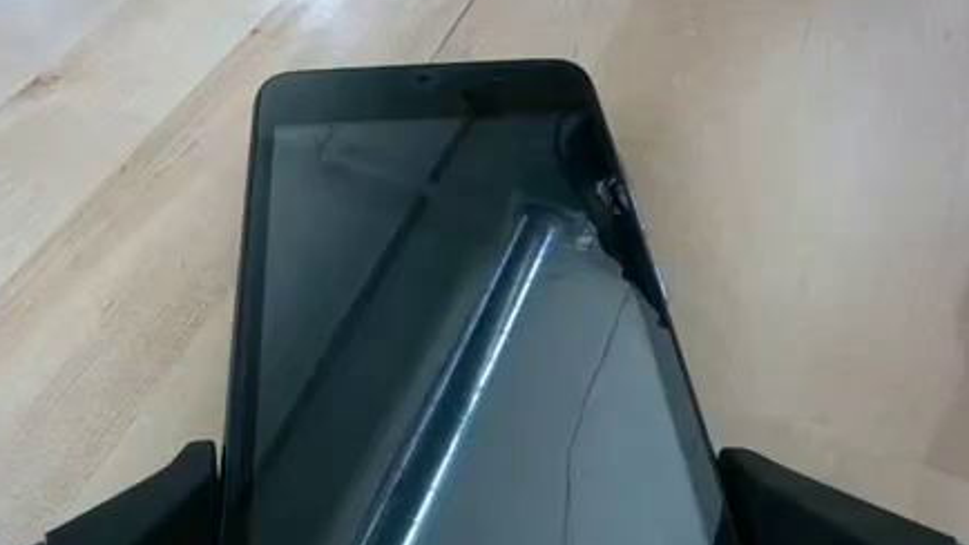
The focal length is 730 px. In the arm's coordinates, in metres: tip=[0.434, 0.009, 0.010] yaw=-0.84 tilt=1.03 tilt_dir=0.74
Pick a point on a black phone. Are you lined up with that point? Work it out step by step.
Black phone: at (458, 394)
Where the gripper would land, going straight down: (477, 482)
Error right in the image ≈ -0.004 m
Error up in the image ≈ 0.003 m
Image right, in the arm's axes = (cos(yaw), sin(yaw)) = (cos(-0.84), sin(-0.84)) = (0.667, -0.745)
Image up, in the arm's axes = (-sin(yaw), cos(yaw)) = (0.745, 0.667)
Move = error right × image right + error up × image up = -0.004 × (0.667, -0.745) + 0.003 × (0.745, 0.667) = (0.000, 0.005) m
Goal = tip + move = (0.434, 0.009) + (0.000, 0.005) = (0.434, 0.014) m
Distance to move = √(0.000² + 0.005²) = 0.005 m
Lined up (within 0.02 m)? 0.005 < 0.02, so yes
